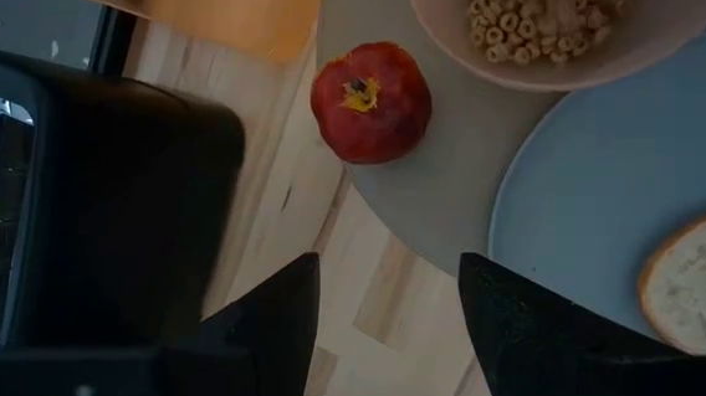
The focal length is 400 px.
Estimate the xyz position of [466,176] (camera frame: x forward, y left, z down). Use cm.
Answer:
(27.6, -7.8, -1.4)

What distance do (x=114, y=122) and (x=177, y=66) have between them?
131 mm

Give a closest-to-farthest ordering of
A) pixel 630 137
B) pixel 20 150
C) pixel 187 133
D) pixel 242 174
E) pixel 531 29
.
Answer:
pixel 20 150 → pixel 531 29 → pixel 630 137 → pixel 187 133 → pixel 242 174

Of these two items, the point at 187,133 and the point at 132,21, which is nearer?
the point at 187,133

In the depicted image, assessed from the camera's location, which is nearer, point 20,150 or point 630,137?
point 20,150

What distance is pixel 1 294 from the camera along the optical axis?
0.649 feet

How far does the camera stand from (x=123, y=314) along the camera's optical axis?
279 millimetres

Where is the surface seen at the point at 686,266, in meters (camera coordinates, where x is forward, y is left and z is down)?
(0.225, -0.192, 0.039)

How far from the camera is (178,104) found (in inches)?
10.99

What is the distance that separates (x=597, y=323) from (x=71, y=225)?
24.9 centimetres

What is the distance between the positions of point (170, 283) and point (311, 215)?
0.122 m

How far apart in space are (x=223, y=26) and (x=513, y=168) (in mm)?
246

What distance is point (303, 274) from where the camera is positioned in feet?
0.292

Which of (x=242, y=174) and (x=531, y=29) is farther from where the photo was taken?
(x=242, y=174)

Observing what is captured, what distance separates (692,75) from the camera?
9.20 inches

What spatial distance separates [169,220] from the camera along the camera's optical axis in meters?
0.290

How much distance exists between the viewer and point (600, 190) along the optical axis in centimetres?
25.1

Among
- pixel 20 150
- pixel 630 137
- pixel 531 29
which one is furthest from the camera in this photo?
pixel 630 137

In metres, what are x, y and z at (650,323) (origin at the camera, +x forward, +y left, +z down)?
(0.238, -0.181, 0.076)

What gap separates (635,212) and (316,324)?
0.778ft

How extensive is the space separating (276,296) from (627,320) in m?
0.262

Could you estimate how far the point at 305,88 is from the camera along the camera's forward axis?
308mm

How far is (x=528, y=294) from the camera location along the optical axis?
0.255 feet
